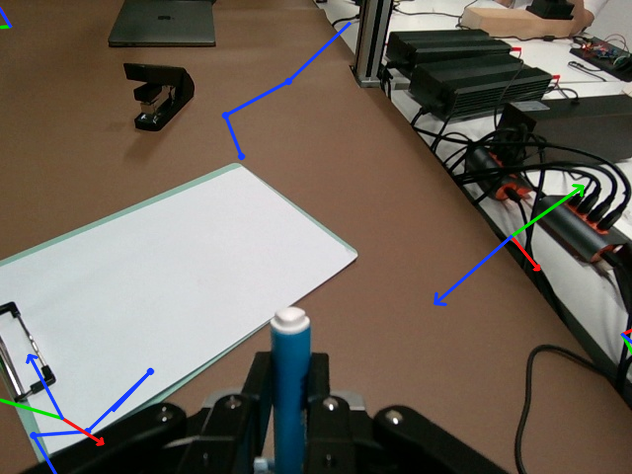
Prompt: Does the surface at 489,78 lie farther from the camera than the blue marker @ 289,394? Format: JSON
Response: {"result": true}

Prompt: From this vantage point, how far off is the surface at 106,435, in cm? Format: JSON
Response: {"result_cm": 10.3}

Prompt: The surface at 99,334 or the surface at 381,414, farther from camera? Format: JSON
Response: {"result": "surface at 99,334"}

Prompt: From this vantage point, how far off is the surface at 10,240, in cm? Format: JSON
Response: {"result_cm": 38.5}

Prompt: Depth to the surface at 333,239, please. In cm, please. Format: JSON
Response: {"result_cm": 42.3}

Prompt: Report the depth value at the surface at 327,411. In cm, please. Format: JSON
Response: {"result_cm": 11.4}

